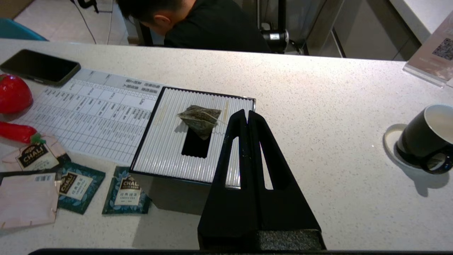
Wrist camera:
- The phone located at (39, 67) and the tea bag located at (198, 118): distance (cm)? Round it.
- Roughly 50 cm.
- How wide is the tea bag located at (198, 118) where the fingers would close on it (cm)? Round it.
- Roughly 4 cm.
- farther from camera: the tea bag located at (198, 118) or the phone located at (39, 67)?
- The phone.
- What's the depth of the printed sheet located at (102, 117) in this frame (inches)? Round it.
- Roughly 19 in.
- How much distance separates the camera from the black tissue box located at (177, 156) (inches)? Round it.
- Roughly 11 in.
